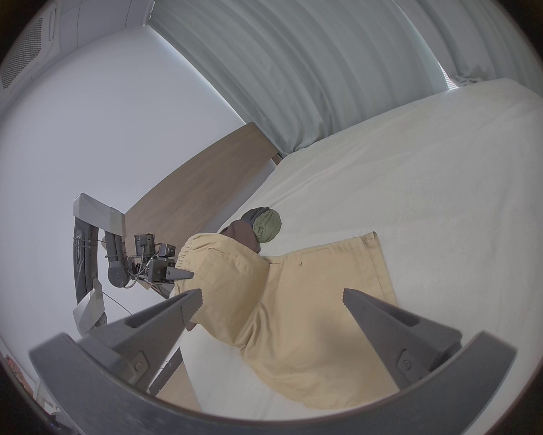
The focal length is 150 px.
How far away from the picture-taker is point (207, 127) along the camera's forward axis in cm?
107.2

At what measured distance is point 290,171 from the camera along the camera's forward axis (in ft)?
3.005

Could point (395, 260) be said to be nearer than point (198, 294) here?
No

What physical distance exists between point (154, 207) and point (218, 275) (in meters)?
0.791

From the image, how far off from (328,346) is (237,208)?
103.4cm

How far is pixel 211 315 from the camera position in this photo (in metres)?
0.233

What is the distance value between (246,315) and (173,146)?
3.742 ft

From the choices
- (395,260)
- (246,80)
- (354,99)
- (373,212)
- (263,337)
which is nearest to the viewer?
(395,260)

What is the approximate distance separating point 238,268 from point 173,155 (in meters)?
1.010

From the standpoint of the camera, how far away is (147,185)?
0.784 meters

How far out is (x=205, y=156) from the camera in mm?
1002

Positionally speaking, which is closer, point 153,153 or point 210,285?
point 210,285

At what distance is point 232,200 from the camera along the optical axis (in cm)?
109.7

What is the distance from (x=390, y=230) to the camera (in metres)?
0.230

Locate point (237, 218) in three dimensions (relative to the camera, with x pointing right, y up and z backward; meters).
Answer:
(-0.195, -0.004, -0.852)

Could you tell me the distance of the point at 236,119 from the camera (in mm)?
1254

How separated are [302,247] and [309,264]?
61mm

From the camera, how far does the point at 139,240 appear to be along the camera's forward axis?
27.6cm

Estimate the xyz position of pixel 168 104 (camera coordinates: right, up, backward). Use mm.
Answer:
(-815, 889, -883)

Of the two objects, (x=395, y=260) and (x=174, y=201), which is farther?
(x=174, y=201)

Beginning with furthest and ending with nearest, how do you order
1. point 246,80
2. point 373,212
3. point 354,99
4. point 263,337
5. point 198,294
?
1. point 246,80
2. point 354,99
3. point 373,212
4. point 263,337
5. point 198,294

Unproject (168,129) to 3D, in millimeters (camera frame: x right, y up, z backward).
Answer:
(-758, 645, -883)

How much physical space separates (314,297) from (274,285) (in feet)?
0.361
